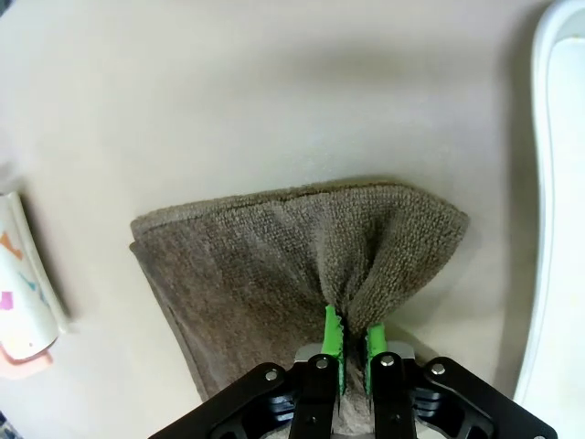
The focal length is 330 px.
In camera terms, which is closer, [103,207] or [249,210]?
[249,210]

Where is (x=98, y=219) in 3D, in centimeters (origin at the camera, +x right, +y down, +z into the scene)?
(-10.7, -0.6, 16.8)

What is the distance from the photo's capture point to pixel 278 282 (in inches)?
5.99

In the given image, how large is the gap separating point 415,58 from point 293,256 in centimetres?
9.8

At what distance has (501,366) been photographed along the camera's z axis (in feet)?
0.48

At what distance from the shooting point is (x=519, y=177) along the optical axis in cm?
11.8

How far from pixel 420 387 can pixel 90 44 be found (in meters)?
0.21

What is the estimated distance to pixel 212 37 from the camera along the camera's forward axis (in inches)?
4.93

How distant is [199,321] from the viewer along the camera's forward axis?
172 mm

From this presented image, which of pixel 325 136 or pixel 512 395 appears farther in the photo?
pixel 512 395

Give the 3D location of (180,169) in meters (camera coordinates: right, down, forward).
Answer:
(-0.050, -0.028, 0.148)

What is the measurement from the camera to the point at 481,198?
4.92 inches

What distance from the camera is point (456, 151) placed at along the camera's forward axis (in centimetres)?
12.2

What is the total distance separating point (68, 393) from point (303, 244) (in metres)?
0.29

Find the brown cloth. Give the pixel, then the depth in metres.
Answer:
(257,265), 0.152 metres

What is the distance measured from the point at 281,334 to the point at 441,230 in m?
0.09

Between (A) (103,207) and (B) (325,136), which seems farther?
(A) (103,207)

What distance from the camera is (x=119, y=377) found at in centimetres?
21.3
